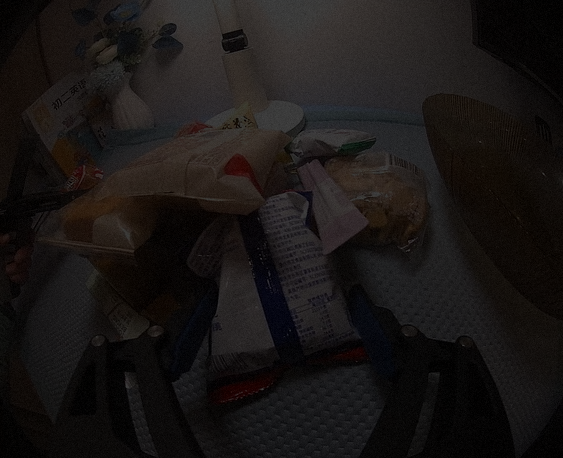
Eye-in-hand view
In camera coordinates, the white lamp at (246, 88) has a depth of 24.3 cm.
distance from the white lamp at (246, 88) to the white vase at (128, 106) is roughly 27.8 cm
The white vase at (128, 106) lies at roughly 30.5 cm from the camera.
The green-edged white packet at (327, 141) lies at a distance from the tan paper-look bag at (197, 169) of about 11.5 cm.
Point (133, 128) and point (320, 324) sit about 47.7 cm from each other.
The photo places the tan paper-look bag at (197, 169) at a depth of 8.9 cm.
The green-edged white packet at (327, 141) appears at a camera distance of 16.3 cm.
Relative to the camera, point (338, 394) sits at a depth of 8.8 cm.
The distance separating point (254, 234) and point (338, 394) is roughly 9.5 cm.
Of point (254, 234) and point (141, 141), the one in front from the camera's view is point (254, 234).
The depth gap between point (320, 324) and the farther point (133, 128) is 24.6 cm.
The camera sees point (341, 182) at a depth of 13.8 cm.
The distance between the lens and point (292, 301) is 9.0 cm.
